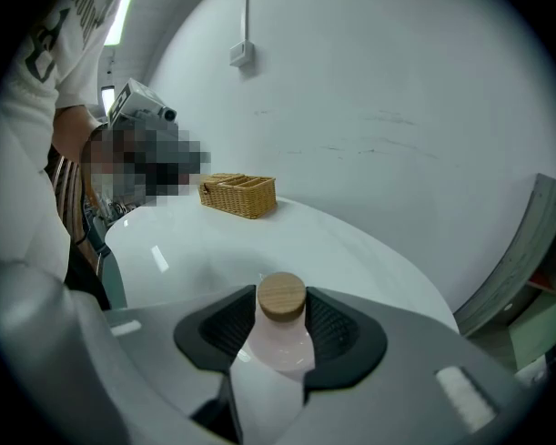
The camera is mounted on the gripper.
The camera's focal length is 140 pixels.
[request] Estimate the distance from the camera to the spot at pixel <333, 186>.
[reply] 16.6 inches
[request] What distance is the spot at pixel <244, 270> from the camera at?
[reply] 10.0 inches
[request] Compare the spot at pixel <184, 109> with the spot at pixel <228, 261>: which one is closer to the camera?
[reply] the spot at pixel <228, 261>
[request] I want to know how far the spot at pixel <276, 248> is from the camera.
[reply] 11.8 inches
[request] The spot at pixel <406, 191> is how far from the camera?
[reply] 11.6 inches
[request] How far away from the viewer does the spot at pixel <246, 199> sit?
[reply] 15.1 inches
